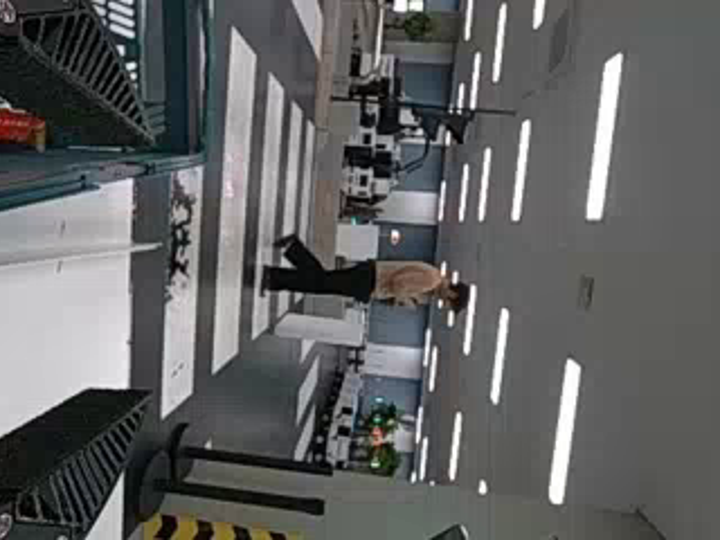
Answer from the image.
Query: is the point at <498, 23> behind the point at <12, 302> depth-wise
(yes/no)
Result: yes
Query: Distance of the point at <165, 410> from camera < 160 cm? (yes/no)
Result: no
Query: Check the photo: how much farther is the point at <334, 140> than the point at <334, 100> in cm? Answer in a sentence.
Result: Depth-wise, the point at <334, 140> exceeds the point at <334, 100> by 98 cm.
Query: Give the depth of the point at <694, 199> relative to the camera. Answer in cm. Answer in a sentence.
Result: From where the picture was taken, the point at <694, 199> is about 276 cm away.
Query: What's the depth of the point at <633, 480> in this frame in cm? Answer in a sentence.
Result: The camera sees the point at <633, 480> at a depth of 305 cm.
